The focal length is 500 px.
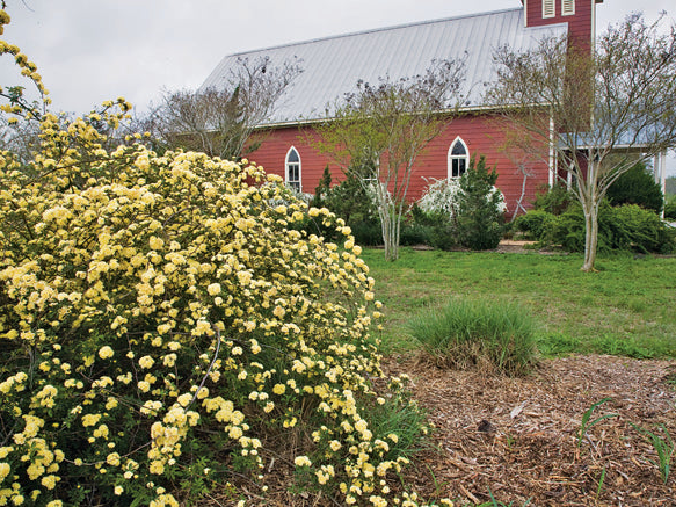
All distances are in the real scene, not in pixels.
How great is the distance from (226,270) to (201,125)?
13532mm

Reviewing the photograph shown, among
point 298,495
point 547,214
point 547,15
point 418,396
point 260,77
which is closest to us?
point 298,495

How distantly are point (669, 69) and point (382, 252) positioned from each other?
21.1ft

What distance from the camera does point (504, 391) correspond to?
133 inches

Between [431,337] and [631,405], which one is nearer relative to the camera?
[631,405]

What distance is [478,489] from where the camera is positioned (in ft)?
7.95

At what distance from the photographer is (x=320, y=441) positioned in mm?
2434

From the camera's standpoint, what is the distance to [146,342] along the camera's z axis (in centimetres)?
257

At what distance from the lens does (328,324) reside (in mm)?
3057

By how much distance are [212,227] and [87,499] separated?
4.41 feet

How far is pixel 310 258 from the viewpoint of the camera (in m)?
3.27

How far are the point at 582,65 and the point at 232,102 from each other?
32.5ft

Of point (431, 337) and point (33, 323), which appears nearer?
point (33, 323)

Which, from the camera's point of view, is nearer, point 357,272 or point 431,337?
point 357,272

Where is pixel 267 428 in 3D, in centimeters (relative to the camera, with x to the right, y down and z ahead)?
(-38, 94, 270)

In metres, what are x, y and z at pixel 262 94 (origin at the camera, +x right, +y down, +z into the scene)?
(-2.32, -4.89, 15.41)

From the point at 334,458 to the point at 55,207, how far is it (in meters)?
1.92

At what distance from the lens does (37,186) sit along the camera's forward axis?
3281 millimetres

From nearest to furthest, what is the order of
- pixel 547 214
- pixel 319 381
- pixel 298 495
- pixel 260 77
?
pixel 298 495 < pixel 319 381 < pixel 547 214 < pixel 260 77

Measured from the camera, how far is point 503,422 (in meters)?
2.97

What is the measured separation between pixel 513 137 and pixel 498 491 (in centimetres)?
991

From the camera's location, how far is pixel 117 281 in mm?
2693

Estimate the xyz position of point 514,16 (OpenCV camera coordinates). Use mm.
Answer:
(7112, -9544, 20154)
